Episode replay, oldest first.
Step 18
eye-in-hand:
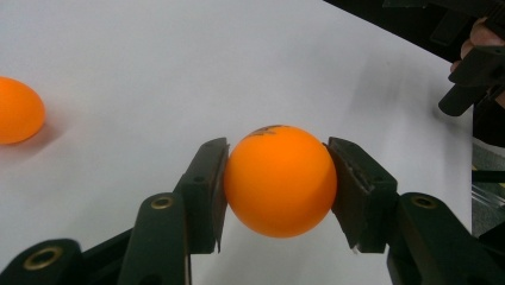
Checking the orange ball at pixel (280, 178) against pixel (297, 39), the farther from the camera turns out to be pixel (297, 39).
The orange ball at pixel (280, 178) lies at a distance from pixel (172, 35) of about 245mm.
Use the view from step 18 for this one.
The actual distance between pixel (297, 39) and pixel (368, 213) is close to 284mm.
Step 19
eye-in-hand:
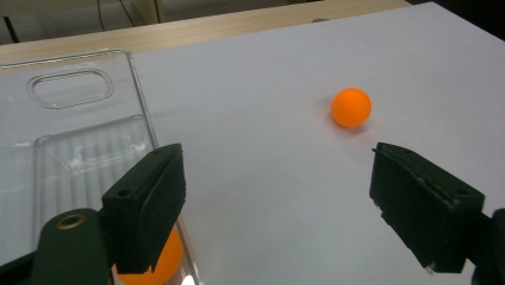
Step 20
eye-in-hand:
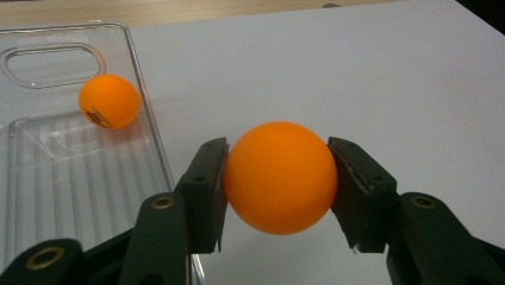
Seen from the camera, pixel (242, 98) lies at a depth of 252mm.
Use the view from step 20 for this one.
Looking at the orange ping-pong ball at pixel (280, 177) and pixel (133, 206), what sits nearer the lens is the orange ping-pong ball at pixel (280, 177).
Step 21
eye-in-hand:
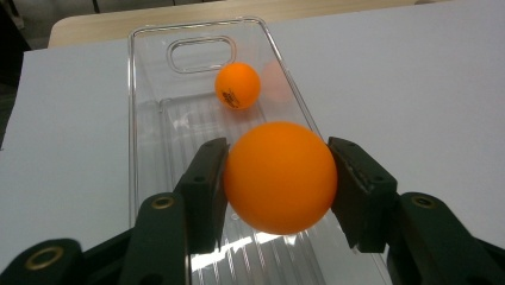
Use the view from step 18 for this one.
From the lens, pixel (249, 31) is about 298mm away.
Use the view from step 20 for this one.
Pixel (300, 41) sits 320mm from the camera.
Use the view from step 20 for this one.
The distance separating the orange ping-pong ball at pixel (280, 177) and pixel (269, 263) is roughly 126mm.
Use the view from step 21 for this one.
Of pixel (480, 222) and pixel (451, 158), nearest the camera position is pixel (480, 222).
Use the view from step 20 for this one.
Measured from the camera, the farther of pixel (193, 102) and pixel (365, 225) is pixel (193, 102).
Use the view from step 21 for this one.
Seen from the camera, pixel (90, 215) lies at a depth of 188mm.
